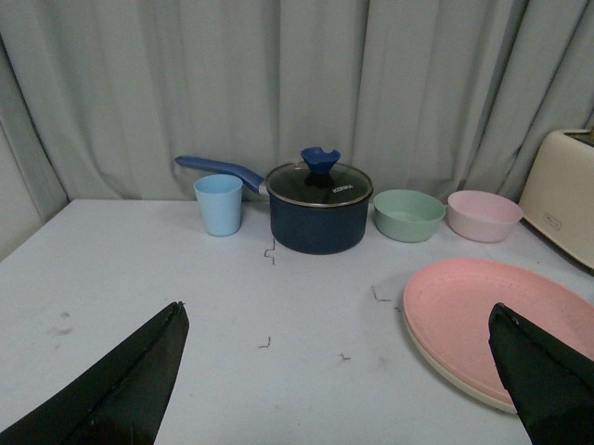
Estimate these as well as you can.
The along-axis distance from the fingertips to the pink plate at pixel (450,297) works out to 291 millimetres.
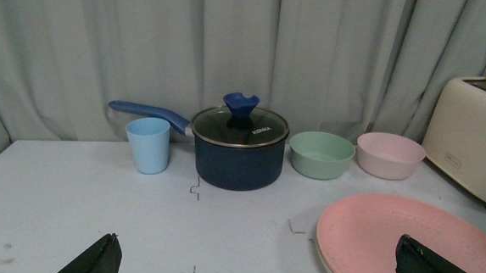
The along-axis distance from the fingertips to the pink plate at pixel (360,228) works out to 294 millimetres.
